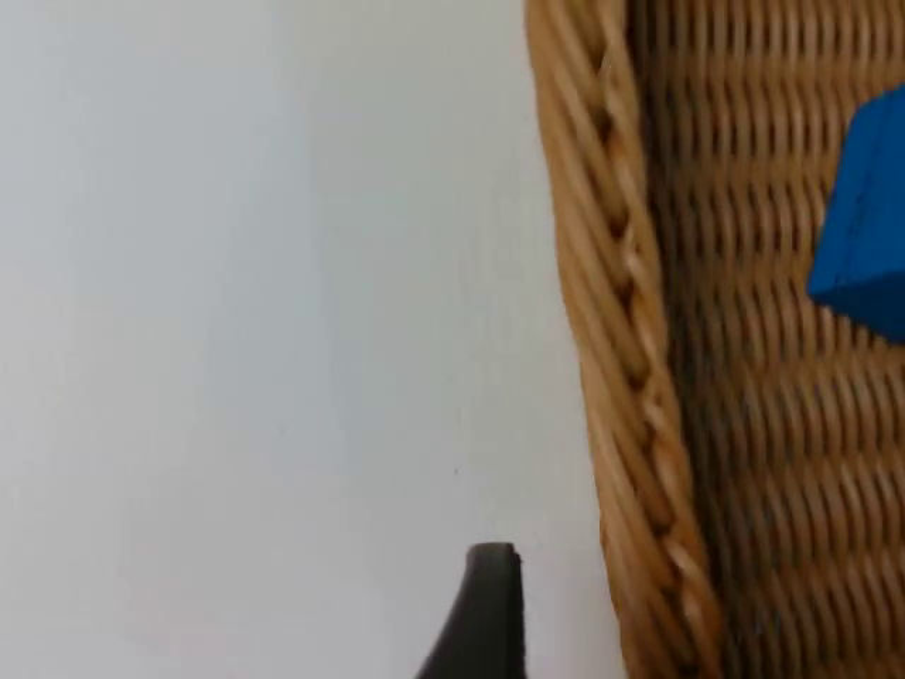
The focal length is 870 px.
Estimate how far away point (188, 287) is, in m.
0.191
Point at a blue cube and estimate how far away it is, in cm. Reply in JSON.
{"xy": [867, 241], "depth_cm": 20.2}
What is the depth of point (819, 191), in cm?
22.2
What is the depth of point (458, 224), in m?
0.211
